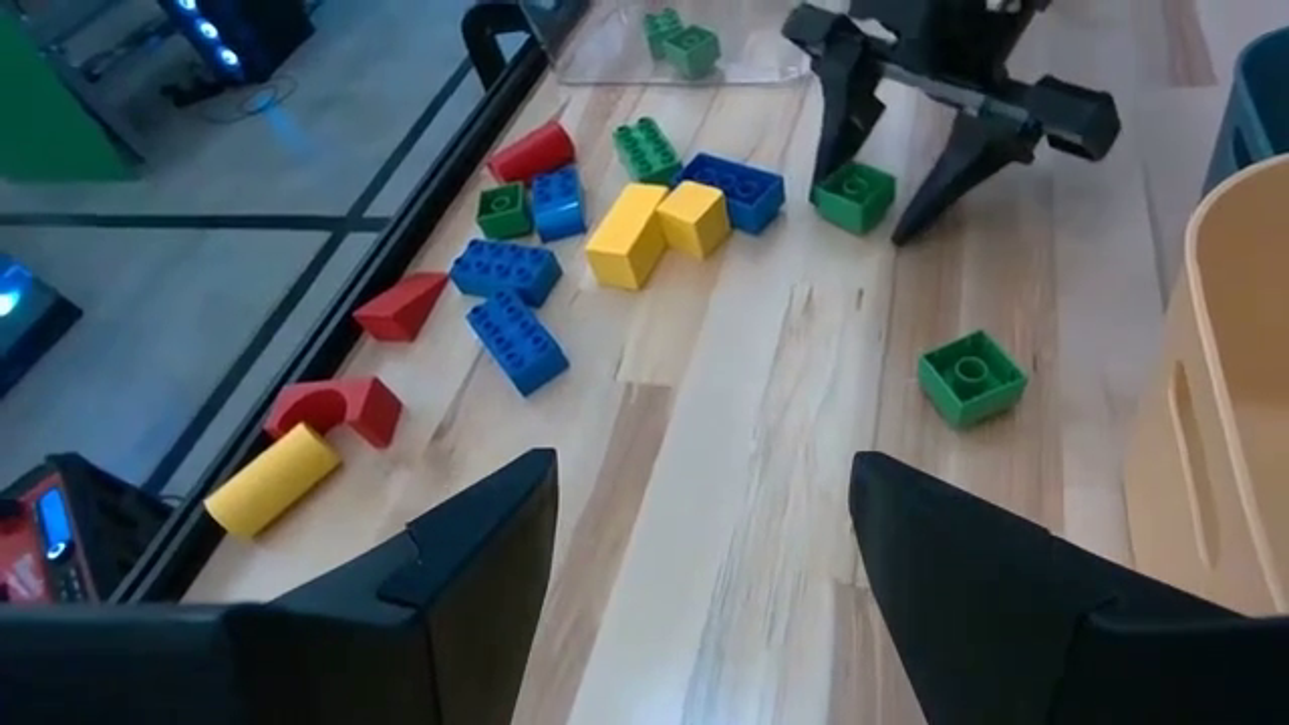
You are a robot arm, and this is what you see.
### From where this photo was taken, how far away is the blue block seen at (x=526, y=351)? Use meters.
0.36 meters

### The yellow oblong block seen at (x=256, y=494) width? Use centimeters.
3 centimeters

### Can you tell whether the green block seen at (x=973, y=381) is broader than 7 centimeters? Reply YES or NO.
NO

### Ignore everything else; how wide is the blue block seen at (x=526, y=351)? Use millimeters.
32 millimeters

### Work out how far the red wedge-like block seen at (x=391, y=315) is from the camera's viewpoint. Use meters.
0.40 meters

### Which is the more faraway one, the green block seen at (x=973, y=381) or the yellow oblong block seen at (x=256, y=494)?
The yellow oblong block

